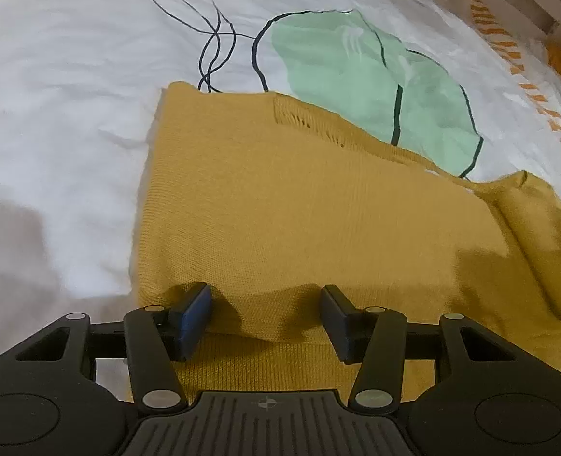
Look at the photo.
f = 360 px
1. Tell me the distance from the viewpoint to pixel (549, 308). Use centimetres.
19.7
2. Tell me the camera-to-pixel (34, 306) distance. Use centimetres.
11.1
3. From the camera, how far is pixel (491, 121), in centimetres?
33.3
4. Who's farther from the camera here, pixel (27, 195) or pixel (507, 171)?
pixel (507, 171)
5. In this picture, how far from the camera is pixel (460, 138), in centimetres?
28.5
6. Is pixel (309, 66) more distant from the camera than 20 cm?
Yes
